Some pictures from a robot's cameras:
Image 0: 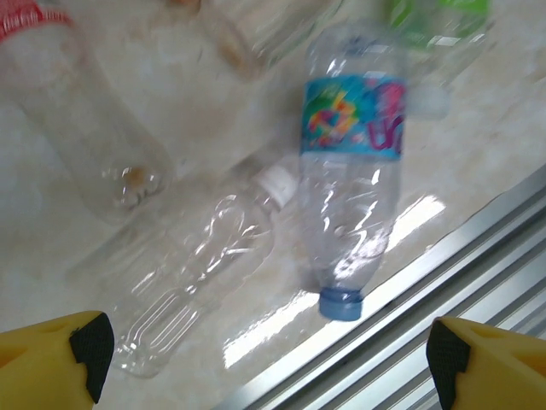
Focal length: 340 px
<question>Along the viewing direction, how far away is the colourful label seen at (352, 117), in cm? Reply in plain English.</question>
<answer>Roughly 20.1 centimetres.</answer>
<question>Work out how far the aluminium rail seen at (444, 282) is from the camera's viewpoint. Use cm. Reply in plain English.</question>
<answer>29.0 centimetres from the camera.</answer>
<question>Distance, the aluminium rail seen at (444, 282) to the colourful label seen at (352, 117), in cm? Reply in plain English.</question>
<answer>Roughly 18.0 centimetres in a straight line.</answer>
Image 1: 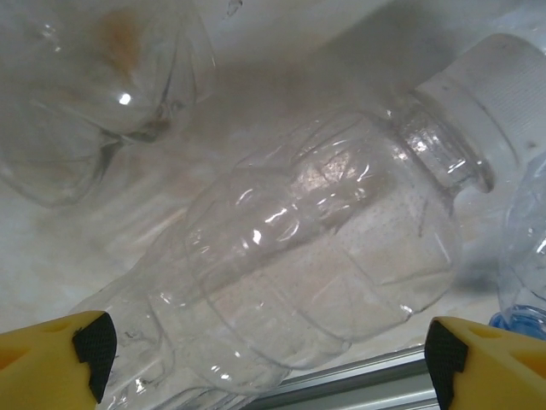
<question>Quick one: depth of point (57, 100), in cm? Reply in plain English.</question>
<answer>I'd say 11.3 centimetres.</answer>
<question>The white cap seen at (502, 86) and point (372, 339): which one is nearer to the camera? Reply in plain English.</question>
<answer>The nearer one is the white cap seen at (502, 86).</answer>
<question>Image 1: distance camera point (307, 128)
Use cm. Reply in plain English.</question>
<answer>It's roughly 11.3 centimetres from the lens.</answer>
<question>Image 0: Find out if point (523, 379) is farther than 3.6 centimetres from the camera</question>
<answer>Yes</answer>
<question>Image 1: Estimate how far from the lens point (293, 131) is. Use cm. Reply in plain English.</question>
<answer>The depth is 11.4 centimetres.</answer>
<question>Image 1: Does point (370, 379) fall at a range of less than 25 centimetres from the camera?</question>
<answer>Yes</answer>
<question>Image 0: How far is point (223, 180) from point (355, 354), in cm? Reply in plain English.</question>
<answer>They're about 18.3 centimetres apart.</answer>
